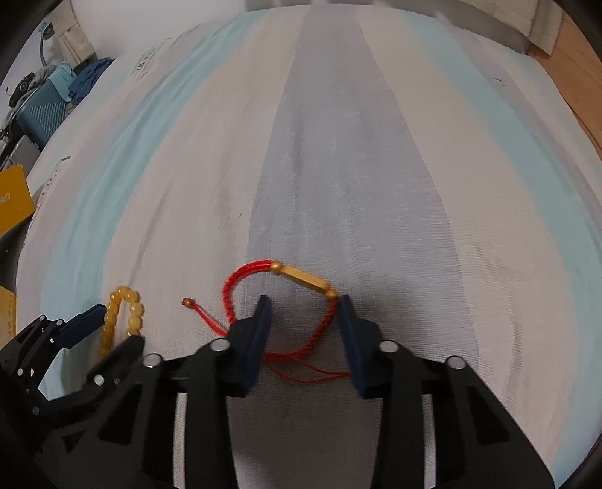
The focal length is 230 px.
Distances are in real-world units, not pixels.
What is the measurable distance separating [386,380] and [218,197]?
16.2 centimetres

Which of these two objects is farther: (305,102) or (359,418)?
(305,102)

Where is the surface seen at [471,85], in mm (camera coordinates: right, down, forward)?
(302, -293, 267)

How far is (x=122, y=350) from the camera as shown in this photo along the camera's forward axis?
103mm

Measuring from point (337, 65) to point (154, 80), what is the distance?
41.2 cm

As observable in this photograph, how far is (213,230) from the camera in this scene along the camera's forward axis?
0.502 ft

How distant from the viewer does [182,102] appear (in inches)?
10.08

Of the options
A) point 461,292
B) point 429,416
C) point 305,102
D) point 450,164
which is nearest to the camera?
point 429,416

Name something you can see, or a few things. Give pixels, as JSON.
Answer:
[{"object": "yellow box", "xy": [13, 203]}, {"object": "red braided cord bracelet", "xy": [323, 319]}, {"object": "bead bracelet", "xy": [124, 312]}, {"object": "teal suitcase", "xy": [41, 113]}]

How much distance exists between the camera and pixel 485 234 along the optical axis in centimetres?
14.2

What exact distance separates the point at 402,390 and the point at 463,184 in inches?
7.17

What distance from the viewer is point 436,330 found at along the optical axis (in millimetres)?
116

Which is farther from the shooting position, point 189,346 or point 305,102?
point 305,102

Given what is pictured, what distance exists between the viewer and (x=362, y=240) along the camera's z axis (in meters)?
0.14

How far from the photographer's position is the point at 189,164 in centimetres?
18.9

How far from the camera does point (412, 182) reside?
0.544 feet

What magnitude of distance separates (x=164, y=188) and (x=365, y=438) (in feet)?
0.79

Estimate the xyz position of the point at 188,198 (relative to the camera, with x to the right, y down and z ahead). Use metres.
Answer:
(-0.097, -0.038, 0.169)
